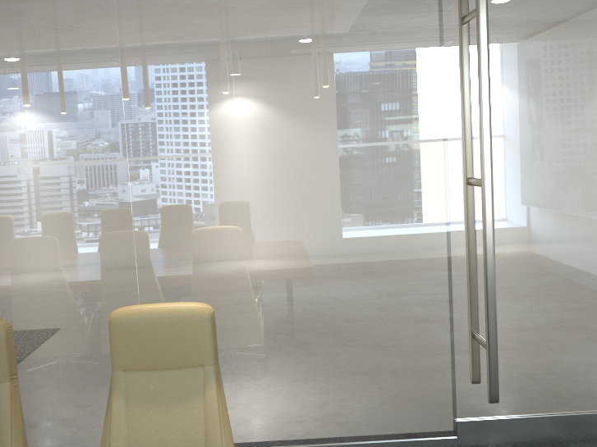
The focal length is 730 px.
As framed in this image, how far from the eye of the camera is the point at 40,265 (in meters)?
4.56

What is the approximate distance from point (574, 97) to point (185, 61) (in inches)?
95.6

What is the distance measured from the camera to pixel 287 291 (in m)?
4.64

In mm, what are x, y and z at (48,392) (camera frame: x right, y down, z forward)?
(-1618, 1097, 4636)

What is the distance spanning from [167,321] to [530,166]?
2768mm

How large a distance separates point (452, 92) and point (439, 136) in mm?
289

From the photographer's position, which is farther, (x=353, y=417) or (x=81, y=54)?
(x=353, y=417)

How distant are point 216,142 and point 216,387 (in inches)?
79.0

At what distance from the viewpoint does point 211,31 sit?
4.47 m

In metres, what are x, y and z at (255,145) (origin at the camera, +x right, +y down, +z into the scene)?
(-0.27, -0.49, 4.55)

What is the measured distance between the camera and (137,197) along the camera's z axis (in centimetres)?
455

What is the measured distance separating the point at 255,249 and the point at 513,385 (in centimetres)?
190

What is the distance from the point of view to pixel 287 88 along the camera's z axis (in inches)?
178

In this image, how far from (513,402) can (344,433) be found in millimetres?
1123

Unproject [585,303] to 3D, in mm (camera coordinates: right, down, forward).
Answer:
(1839, 518, 4769)

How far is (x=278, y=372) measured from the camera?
4689 millimetres

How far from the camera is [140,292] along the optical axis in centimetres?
460

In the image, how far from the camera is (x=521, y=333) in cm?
477

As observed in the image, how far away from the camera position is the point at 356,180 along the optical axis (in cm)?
460
